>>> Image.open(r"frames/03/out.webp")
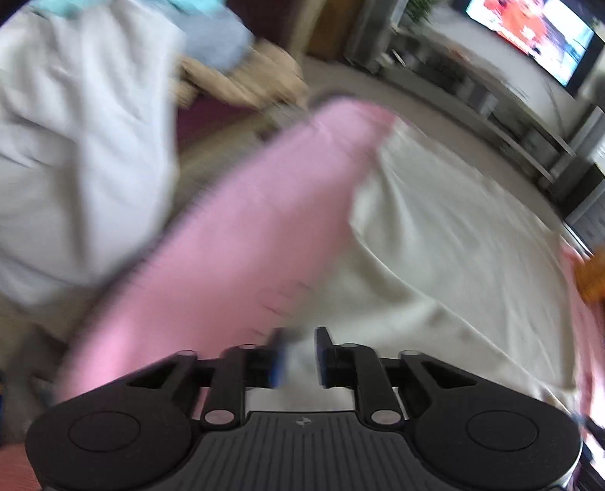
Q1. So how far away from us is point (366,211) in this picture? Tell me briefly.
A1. Approximately 10.9 in.

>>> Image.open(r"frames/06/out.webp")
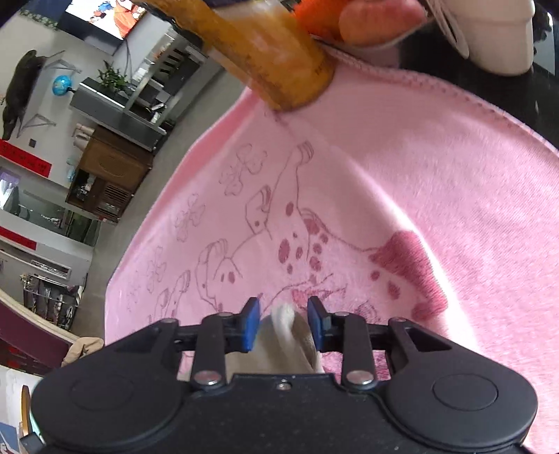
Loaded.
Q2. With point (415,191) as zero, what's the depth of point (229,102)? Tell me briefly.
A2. Approximately 47.0 in.

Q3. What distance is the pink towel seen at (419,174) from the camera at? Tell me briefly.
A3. Estimated at 5.3 in.

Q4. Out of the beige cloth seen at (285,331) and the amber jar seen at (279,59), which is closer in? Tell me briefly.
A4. Going with the beige cloth.

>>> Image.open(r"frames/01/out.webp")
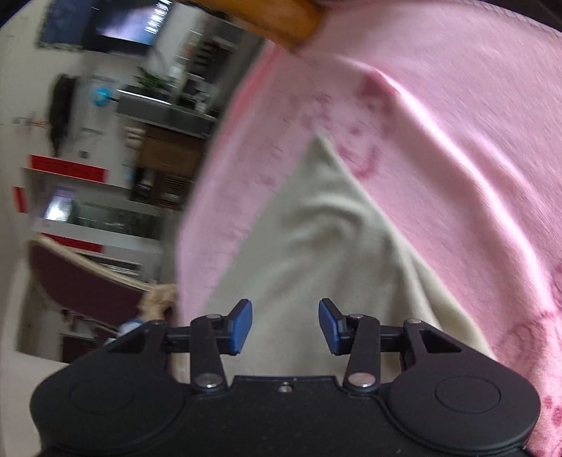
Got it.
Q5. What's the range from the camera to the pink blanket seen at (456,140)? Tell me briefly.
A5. 4.8 in from the camera.

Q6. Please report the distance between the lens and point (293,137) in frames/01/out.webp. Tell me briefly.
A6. About 11.2 in from the camera.

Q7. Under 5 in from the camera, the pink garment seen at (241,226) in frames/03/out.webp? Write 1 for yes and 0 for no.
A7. 0

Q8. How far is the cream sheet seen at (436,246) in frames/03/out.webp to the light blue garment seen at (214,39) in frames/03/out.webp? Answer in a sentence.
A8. That's roughly 12.0 in.

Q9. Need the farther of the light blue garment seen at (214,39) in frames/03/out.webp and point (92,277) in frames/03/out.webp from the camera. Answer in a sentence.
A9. The light blue garment seen at (214,39) in frames/03/out.webp sits farther back.

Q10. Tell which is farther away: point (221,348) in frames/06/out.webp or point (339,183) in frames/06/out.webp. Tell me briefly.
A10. Point (339,183) in frames/06/out.webp.

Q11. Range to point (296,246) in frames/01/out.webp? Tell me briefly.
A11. Estimated at 9.5 in.

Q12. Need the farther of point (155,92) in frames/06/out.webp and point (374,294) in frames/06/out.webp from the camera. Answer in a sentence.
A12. Point (155,92) in frames/06/out.webp is deeper.

